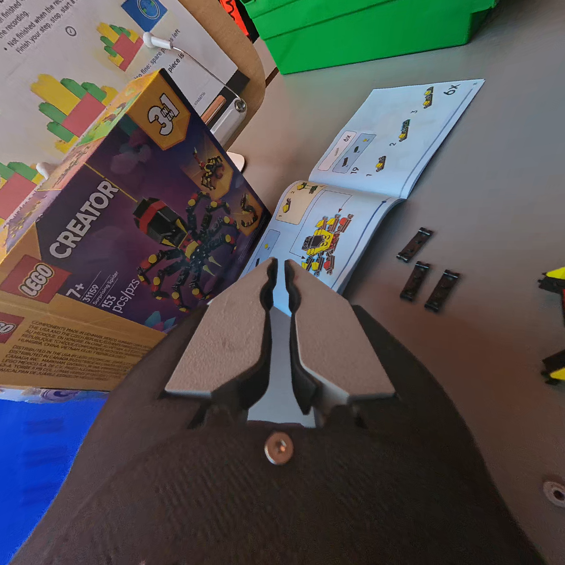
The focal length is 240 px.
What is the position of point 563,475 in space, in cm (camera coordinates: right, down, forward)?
(11.9, 8.2, 10.0)

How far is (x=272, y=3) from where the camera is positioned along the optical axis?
0.964 ft

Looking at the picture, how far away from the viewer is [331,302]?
9.7cm

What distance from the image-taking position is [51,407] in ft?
0.598

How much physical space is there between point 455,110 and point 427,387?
24.8 cm

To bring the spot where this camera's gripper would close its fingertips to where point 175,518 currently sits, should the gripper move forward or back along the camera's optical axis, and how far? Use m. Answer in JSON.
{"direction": "back", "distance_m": 0.111}

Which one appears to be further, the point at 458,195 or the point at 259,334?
the point at 458,195

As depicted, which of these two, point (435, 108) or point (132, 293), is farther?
point (435, 108)

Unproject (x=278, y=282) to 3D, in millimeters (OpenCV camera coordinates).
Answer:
(-3, 0, 203)

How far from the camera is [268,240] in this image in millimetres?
227

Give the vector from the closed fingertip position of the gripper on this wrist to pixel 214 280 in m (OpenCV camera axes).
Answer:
(-0.061, 0.013, 0.062)

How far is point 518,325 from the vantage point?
0.418 feet

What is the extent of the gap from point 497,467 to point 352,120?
0.302 metres

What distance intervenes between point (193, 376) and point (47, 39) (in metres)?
0.290

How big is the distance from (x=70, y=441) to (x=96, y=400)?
0.045m

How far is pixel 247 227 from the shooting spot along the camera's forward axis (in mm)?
229

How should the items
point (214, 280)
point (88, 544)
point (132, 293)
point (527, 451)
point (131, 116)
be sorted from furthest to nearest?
1. point (214, 280)
2. point (132, 293)
3. point (131, 116)
4. point (527, 451)
5. point (88, 544)

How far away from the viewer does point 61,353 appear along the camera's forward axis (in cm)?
14.1

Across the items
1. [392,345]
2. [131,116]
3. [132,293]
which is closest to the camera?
[392,345]

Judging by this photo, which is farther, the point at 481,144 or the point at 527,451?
the point at 481,144

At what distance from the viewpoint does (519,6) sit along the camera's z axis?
8.74 inches

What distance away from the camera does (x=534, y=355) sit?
0.393ft

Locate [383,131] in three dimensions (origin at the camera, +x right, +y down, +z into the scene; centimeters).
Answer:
(9.8, -14.7, 23.1)

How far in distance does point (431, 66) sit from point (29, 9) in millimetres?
347

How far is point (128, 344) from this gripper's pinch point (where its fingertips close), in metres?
0.127

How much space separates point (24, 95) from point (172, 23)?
14.1cm

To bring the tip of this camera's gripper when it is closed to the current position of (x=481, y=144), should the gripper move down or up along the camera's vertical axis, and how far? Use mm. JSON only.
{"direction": "up", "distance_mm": 90}
